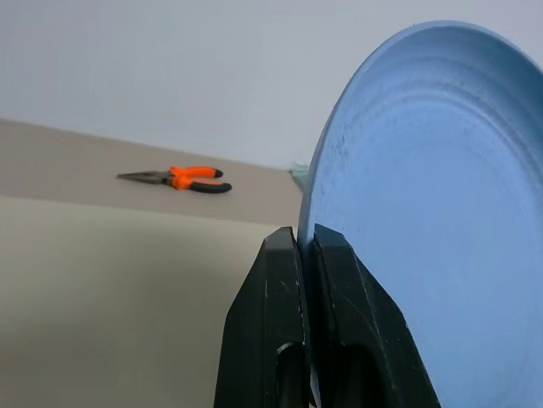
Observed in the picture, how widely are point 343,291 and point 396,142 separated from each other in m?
0.09

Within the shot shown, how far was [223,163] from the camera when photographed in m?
0.63

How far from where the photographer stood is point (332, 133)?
110mm

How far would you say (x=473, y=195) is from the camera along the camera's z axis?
0.531ft

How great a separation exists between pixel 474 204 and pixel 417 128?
0.159 feet

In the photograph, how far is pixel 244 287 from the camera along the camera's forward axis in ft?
0.23

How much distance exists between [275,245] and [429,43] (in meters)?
0.11

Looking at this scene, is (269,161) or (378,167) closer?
(378,167)

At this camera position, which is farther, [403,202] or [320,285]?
[403,202]

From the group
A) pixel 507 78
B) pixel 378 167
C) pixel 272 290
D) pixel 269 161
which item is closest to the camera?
pixel 272 290

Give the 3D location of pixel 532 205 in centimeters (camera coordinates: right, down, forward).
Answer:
(14.1, 0.1, 18.5)

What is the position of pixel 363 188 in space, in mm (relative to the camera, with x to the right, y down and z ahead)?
(33, -6, 127)

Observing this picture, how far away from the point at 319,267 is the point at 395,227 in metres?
0.07

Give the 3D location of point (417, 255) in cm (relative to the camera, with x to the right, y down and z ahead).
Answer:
(5.7, 2.0, 13.5)

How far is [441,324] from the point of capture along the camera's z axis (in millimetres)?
136

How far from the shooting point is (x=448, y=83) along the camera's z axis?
0.16 meters

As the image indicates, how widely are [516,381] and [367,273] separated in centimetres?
13.7

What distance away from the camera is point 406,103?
144mm

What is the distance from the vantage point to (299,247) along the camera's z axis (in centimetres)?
8.5

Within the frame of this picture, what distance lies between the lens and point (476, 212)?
0.530 feet

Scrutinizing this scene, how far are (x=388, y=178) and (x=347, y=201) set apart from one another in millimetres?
25

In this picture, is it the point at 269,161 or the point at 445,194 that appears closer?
the point at 445,194

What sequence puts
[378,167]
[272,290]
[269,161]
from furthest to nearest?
1. [269,161]
2. [378,167]
3. [272,290]
